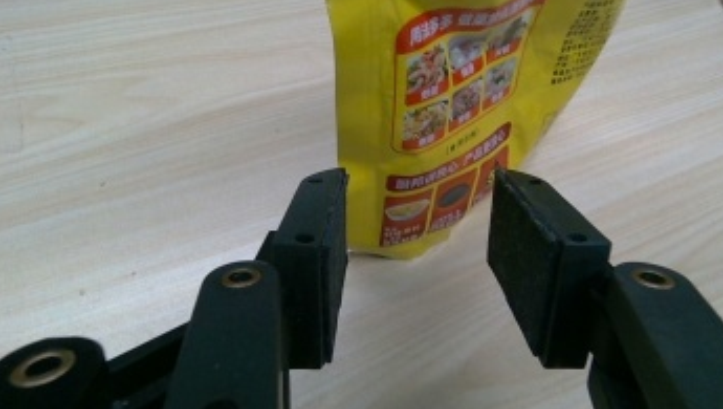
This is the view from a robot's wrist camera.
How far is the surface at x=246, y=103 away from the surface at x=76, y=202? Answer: 8.3cm
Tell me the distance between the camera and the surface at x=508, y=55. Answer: 13.4cm
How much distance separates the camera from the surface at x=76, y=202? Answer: 18.5cm
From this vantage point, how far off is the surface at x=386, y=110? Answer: 11.5cm
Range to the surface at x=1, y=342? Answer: 15.1cm
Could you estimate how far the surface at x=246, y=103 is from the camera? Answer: 22.3cm
